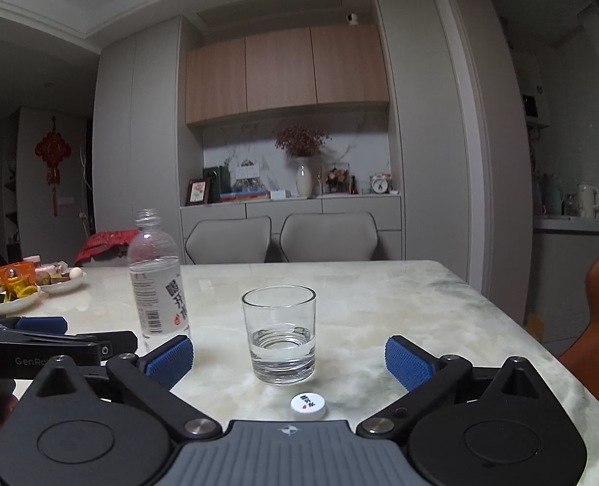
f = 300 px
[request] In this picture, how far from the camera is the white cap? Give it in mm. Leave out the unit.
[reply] 216
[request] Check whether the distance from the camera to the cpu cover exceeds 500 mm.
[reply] Can't see any cpu cover
